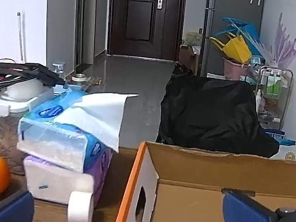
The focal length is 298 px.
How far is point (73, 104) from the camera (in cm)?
41.3
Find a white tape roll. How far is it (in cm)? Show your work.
Pixel: (80, 209)
Edge pixels: (67, 208), (93, 211)
Span in the image = sqrt((93 - 67)^2 + (211 - 208)^2) = 26 px
Physical span: about 3.2 cm
Depth = focal length * physical span / span in the image = 298 * 3.2 / 26 = 36.7 cm
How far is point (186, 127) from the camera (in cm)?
144.8
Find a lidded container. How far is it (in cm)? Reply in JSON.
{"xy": [4, 109], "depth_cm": 39.7}
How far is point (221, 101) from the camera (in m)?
1.469
